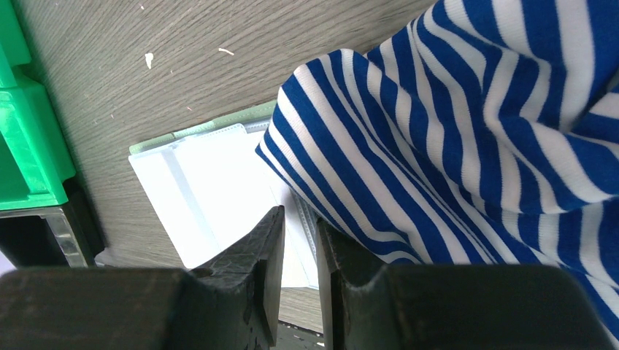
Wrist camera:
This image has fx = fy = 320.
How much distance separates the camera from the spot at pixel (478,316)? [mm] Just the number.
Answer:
31
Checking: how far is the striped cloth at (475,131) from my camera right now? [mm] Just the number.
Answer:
81
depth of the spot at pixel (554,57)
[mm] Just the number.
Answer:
67
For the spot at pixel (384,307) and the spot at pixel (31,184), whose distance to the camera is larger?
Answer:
spot at pixel (31,184)
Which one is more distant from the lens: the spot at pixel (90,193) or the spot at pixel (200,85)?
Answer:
spot at pixel (90,193)
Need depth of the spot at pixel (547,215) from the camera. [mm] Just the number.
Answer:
77
